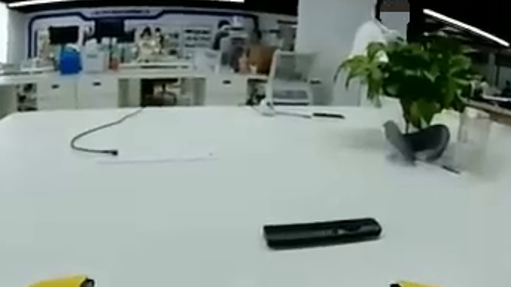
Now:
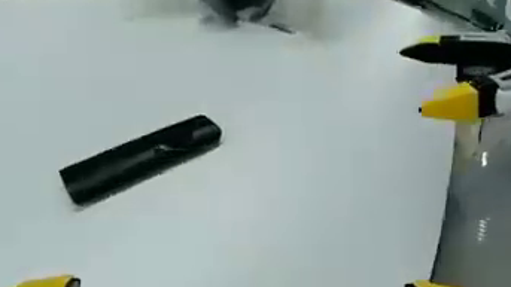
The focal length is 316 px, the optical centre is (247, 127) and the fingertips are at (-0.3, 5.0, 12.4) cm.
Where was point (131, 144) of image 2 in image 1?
[318, 224]
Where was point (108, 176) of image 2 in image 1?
[298, 237]
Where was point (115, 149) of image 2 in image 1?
[306, 224]
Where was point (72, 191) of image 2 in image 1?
[270, 239]
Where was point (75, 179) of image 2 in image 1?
[273, 232]
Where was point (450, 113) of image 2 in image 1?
out of view
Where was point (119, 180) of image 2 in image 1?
[305, 242]
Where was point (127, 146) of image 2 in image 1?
[314, 224]
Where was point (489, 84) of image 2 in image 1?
out of view
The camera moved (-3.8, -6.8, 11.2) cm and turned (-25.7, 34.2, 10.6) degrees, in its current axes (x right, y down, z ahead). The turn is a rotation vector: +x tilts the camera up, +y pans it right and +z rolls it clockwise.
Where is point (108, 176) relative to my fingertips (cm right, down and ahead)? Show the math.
Match in image 1: (298, 237)
Lens distortion: large, but it has little effect on this depth
Corrected for the turn = (298, 237) rotated by (25.7, -34.2, -10.6) degrees = (106, 97)
Parallax in y = 97 − 176 = -79 px
Pixels from centre = 97 − 127 = -30 px
Depth = (focal length × move down − pixels from centre × move ahead) / parallax = (316 × (-6.8) − (-30) × 11.2) / (-79) = (-2148.8 − (-336)) / (-79) = -1812.8 / (-79) = 22.9 cm
Right of the camera ≈ -10.9 cm
Down from the camera ≈ 3.8 cm
From the fingertips = (right, down, depth) − fingertips = (-10.9, 3.8, 22.9) − (-0.3, 5.0, 12.4) = (-10.6, -1.2, 10.5) cm
Between the fingers? no
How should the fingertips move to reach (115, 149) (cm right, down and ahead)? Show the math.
Match in image 1: (306, 224)
Lens distortion: small
Corrected for the turn = (306, 224) rotated by (25.7, -34.2, -10.6) degrees = (112, 83)
Parallax in y = 83 − 149 = -66 px
Pixels from centre = 83 − 127 = -44 px
Depth = (focal length × move down − pixels from centre × move ahead) / parallax = (316 × (-6.8) − (-44) × 11.2) / (-66) = (-2148.8 − (-492.8)) / (-66) = -1656 / (-66) = 25.1 cm
Right of the camera ≈ -11.2 cm
Down from the camera ≈ 1.8 cm
From the fingertips = (right, down, depth) − fingertips = (-11.2, 1.8, 25.1) − (-0.3, 5.0, 12.4) = (-10.9, -3.2, 12.7) cm
Between the fingers? no
